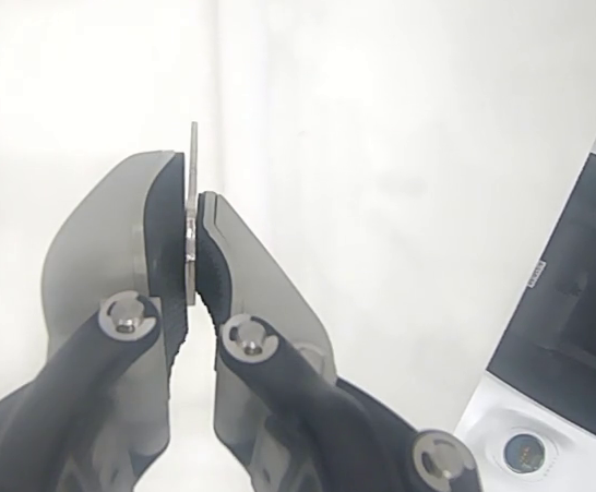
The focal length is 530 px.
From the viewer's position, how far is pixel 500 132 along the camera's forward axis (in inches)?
12.00

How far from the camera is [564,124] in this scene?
31.4 centimetres

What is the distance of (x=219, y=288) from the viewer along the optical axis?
0.113m

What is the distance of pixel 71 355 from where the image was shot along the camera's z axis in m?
0.084

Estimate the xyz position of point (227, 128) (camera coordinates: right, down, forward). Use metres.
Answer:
(-0.035, -0.060, 0.263)

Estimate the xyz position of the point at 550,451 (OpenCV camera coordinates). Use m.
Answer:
(0.296, 0.243, 0.694)

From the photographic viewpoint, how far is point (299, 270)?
0.947ft

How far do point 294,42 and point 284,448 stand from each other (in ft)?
0.749

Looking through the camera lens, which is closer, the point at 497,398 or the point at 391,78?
the point at 391,78

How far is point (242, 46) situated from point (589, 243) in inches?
27.08

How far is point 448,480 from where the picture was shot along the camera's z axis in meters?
0.080

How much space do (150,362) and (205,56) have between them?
0.204 m

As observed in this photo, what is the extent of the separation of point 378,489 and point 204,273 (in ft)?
0.200

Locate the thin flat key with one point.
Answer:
[192, 165]

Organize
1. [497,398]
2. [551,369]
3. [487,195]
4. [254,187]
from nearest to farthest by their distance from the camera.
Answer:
[254,187] < [487,195] < [497,398] < [551,369]

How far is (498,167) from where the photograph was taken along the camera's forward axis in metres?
0.308

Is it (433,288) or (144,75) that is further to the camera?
(433,288)

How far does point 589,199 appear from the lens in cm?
77.0
